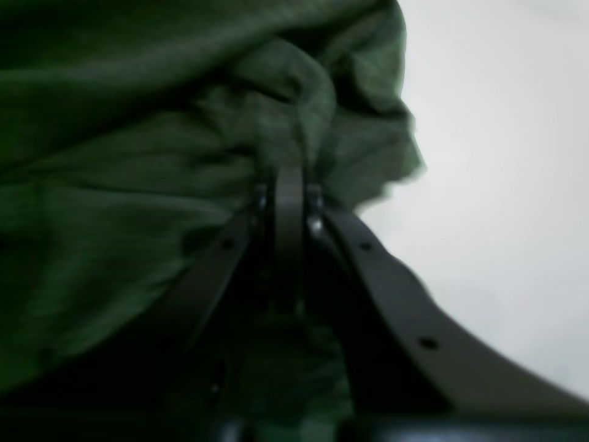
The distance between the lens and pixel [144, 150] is twelve centimetres.
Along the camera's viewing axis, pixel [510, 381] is five centimetres out.
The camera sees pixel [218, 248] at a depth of eight centimetres.
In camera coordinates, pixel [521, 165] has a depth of eighteen centimetres.
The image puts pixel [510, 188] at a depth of eighteen centimetres.
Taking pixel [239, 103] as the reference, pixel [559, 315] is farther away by seven centimetres.
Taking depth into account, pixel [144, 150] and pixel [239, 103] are four centimetres apart.
